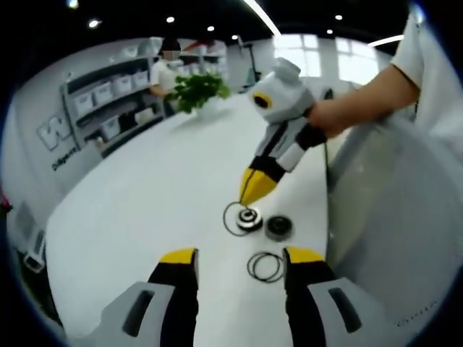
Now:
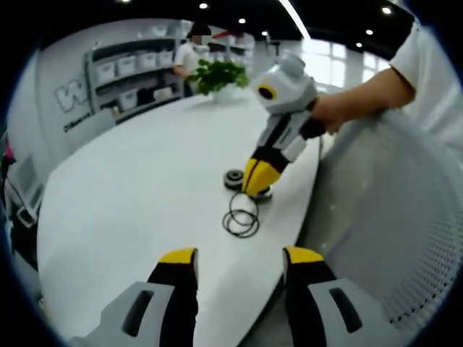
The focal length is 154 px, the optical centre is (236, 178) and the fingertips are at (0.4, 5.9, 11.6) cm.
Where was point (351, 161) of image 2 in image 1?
[361, 169]
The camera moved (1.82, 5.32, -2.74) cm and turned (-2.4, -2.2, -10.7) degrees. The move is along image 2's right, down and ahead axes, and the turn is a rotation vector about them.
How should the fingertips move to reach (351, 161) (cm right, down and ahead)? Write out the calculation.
In image 1: (361, 169)
Lens distortion: too large to triangulate
Estimated depth ≈ 23.5 cm
Right of the camera ≈ 22.3 cm
Down from the camera ≈ -3.2 cm
From the fingertips = (right, down, depth) - fingertips = (22.3, -3.2, 23.5) - (0.4, 5.9, 11.6) = (21.9, -9.1, 11.9) cm
Would the fingertips close on that exact spot? no
